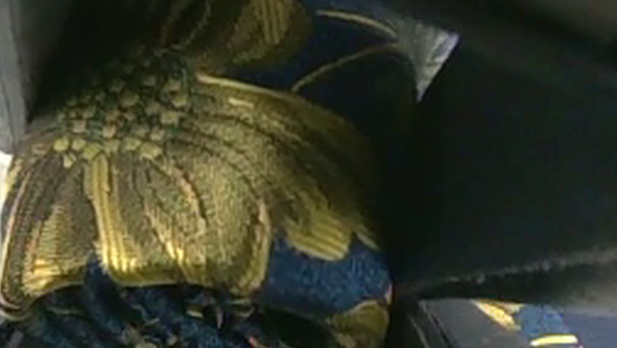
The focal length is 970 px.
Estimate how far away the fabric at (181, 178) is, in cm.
9.3
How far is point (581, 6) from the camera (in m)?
0.042
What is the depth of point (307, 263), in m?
0.088
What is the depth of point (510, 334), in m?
0.101
